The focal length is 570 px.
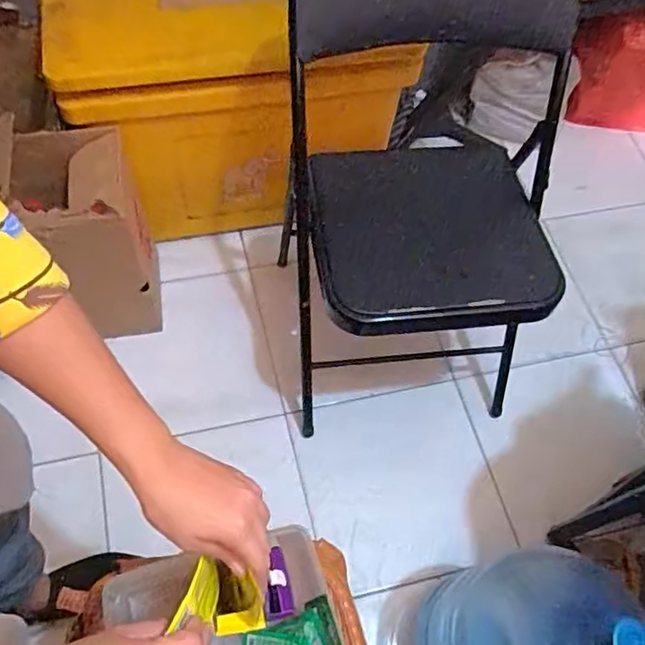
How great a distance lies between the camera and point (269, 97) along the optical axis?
1134mm

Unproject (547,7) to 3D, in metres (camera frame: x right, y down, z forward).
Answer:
(0.322, -0.446, 0.886)

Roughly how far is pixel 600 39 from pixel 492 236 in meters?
0.725

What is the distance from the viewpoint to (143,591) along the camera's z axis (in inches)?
20.68

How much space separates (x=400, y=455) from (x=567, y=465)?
0.360 meters

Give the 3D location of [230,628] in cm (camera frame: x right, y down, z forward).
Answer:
(-7.7, 25.8, 45.5)

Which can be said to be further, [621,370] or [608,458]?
[621,370]

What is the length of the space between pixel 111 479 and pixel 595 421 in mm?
1053

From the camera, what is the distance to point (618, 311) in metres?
1.420

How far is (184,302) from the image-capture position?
139.2cm

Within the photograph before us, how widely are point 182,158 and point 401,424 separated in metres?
0.744

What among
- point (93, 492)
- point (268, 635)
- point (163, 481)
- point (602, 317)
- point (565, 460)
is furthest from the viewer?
point (602, 317)

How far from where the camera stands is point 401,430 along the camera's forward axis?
50.19 inches

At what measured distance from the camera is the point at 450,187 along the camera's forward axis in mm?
1089

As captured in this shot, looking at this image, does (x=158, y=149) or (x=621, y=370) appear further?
(x=621, y=370)

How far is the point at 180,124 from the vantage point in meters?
1.150

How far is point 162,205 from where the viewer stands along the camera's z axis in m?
1.324

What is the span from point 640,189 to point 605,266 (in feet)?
1.014

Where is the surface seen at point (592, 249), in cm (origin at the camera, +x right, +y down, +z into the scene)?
(68.6, -17.6, 151.2)

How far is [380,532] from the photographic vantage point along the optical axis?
1151mm

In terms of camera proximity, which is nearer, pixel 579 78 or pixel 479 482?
pixel 479 482

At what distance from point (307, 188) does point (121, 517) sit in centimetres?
75.2

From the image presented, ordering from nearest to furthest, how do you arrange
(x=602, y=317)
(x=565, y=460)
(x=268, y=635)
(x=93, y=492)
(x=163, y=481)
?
1. (x=163, y=481)
2. (x=268, y=635)
3. (x=93, y=492)
4. (x=565, y=460)
5. (x=602, y=317)
